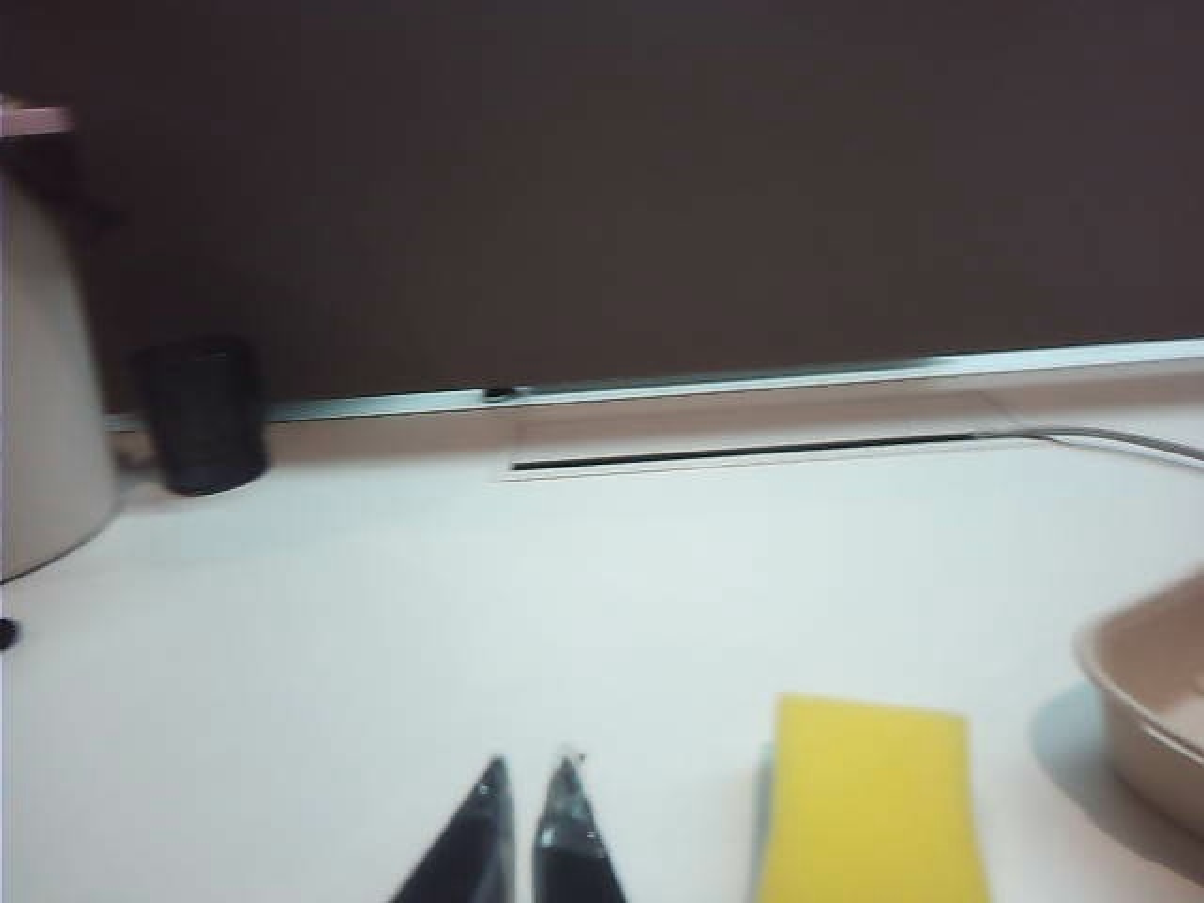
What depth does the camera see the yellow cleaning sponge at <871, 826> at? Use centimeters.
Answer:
About 27.1 centimeters from the camera.
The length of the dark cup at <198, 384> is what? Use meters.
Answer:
0.108 meters or so.
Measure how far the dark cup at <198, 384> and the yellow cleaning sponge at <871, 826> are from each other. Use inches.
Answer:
The distance is about 20.2 inches.
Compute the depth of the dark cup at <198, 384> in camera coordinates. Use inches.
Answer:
Maybe 23.2 inches.
